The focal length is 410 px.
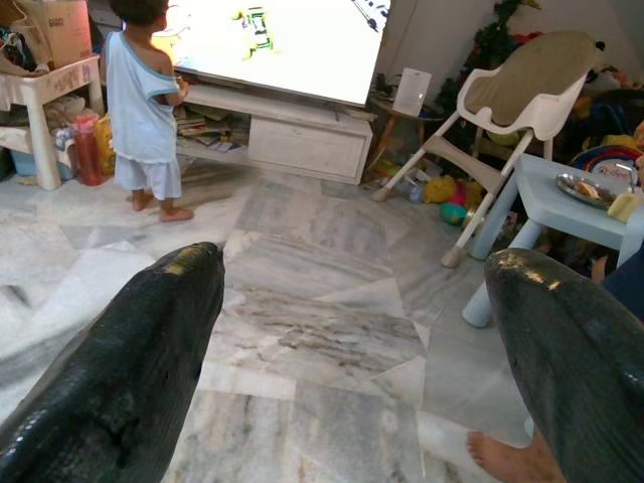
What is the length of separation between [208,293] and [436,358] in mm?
1175

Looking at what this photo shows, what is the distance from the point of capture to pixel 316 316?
120.8cm

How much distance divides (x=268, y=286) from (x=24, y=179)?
100.8 centimetres

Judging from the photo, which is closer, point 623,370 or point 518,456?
point 623,370

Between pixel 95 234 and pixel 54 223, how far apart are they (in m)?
0.14

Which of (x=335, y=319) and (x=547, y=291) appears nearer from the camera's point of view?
(x=547, y=291)

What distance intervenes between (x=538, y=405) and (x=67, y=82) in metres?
1.78

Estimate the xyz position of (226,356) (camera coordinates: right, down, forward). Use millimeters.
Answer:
(-241, 299, 1031)

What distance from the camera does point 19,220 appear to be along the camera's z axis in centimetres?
131.4

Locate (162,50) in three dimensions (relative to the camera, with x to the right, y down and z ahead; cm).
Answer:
(-45.3, -53.1, 115.3)

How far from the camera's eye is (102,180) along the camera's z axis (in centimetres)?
157.9

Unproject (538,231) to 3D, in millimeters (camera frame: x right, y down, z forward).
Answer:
(593, -17, 1115)

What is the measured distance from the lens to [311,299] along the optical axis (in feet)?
4.15

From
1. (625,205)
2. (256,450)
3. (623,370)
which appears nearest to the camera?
(623,370)

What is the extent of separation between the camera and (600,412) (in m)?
0.06

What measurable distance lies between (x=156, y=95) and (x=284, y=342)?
797 millimetres

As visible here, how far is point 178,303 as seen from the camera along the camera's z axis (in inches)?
2.83

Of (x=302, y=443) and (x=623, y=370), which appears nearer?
(x=623, y=370)

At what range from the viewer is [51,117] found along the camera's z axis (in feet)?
4.70

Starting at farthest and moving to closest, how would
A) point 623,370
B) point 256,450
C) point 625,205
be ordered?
point 625,205
point 256,450
point 623,370

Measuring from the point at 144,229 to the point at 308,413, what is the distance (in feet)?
2.78

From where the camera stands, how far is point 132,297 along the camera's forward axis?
0.07 metres

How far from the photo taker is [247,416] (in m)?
0.91
